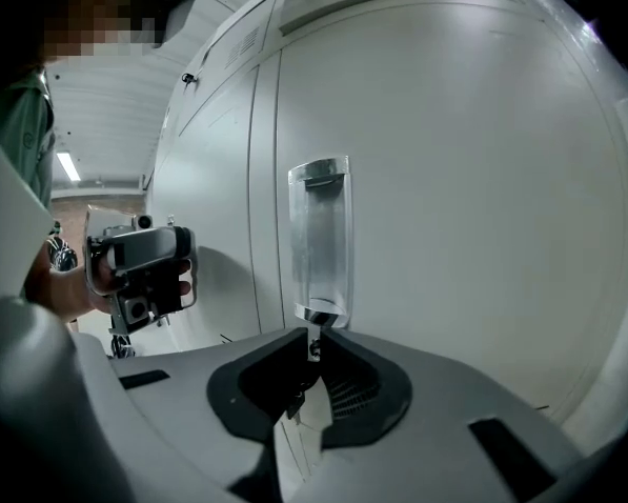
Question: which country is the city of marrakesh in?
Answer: morocco

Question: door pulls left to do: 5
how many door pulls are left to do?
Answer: there are 5 door pulls left to do.

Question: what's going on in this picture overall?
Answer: a wide-angle view looks past a grey gripper with black fingertips at a pale, flat panel with a shiny metal handle on it. on the left, someone in a green top is holding a grey and black device. behind them there's a white ceiling with a bright light.

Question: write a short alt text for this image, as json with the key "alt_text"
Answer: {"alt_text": "fisheye view of a gripper in front of a pale panel with a shiny metal handle, with a person holding a device on the left"}

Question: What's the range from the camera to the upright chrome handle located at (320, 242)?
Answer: 8.9 centimeters.

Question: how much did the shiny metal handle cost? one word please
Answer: unknown

